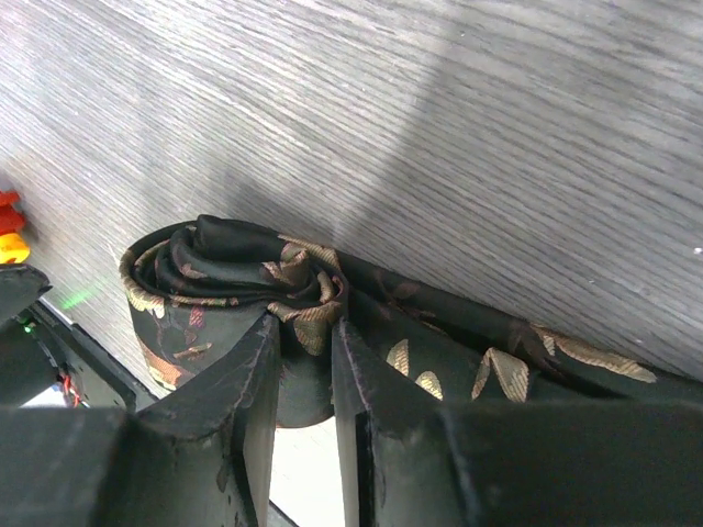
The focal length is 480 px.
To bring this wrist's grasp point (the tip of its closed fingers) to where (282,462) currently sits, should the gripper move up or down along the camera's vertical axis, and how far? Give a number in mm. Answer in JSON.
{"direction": "down", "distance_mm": 85}

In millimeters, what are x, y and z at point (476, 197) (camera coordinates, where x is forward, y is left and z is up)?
(120, -31, 16)

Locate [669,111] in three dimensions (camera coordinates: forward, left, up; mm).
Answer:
(92, -59, 28)

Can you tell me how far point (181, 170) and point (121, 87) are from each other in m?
0.039

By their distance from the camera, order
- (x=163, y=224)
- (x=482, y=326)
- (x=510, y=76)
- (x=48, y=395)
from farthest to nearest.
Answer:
(x=48, y=395) → (x=163, y=224) → (x=482, y=326) → (x=510, y=76)

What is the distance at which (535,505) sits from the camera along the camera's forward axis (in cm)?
3.1

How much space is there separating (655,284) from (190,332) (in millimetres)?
121

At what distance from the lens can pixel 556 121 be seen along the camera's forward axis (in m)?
0.103

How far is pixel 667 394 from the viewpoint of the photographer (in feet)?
0.363

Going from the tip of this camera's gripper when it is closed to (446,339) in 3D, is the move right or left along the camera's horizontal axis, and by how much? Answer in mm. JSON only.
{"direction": "right", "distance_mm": 40}

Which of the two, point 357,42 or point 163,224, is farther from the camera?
point 163,224

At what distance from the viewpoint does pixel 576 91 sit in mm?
98

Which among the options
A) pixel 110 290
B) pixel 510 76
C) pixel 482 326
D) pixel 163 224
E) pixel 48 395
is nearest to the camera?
pixel 510 76

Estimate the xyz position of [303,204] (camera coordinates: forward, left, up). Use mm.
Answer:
(152, 16, 19)

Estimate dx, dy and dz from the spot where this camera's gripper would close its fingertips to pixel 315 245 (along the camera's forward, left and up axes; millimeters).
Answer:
(3, -3, 26)

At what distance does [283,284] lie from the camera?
0.456 feet

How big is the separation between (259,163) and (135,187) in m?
0.079

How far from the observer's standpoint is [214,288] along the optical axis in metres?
0.142

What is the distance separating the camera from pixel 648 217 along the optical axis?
10.2cm

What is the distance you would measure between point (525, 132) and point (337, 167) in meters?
0.052

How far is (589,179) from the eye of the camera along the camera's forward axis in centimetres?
10.5

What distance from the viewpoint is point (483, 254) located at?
126 millimetres

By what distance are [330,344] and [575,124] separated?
83 mm

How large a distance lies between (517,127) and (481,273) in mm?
39

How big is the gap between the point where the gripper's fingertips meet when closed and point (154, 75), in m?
0.103

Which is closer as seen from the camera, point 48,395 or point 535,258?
point 535,258
